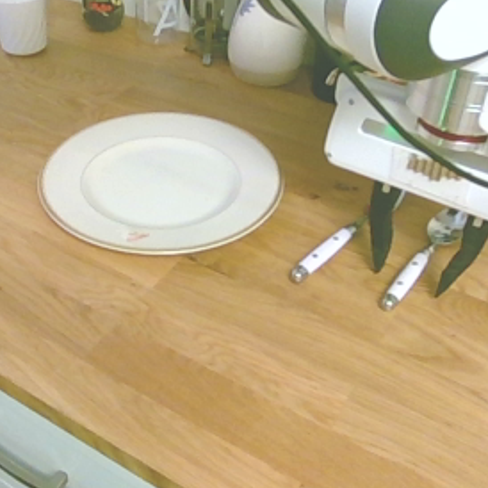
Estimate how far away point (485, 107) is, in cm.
48.3
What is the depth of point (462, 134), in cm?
51.5
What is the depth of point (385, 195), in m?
0.599
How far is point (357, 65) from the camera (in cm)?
56.6
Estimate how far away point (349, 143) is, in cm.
58.9
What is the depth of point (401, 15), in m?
0.395
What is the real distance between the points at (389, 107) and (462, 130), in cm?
6.7
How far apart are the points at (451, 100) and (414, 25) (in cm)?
11.5
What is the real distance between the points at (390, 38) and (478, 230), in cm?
22.7
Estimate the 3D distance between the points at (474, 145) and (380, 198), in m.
0.104
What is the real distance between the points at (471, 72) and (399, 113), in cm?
7.9
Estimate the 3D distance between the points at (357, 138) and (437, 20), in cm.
19.2
